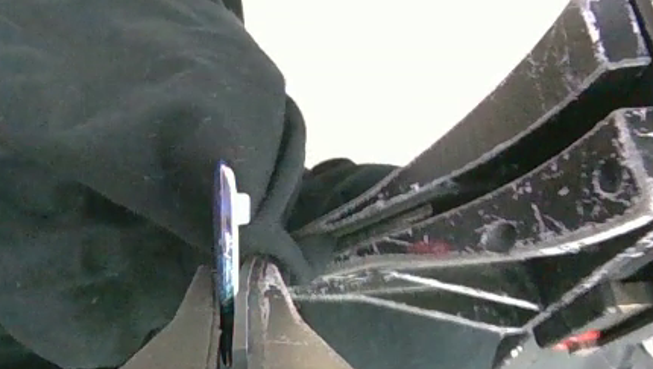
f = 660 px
Give the depth of point (173,138) relative to the camera. A rough figure will do.
Looking through the camera, point (173,138) is about 18 cm away.

Range to point (450,290)? A rough figure will do.
Along the camera's viewing axis, point (450,290) is 21 cm out.

How far is it from point (173,138) over to point (450,290)? A rough figure will do.
The direct distance between point (173,138) and point (450,290) works out to 10 cm.

the depth at point (190,41)? A rough figure will do.
The photo places point (190,41) at a depth of 21 cm.

Is the distance from the camera to point (456,214) greater than the distance to point (293,28)?
No

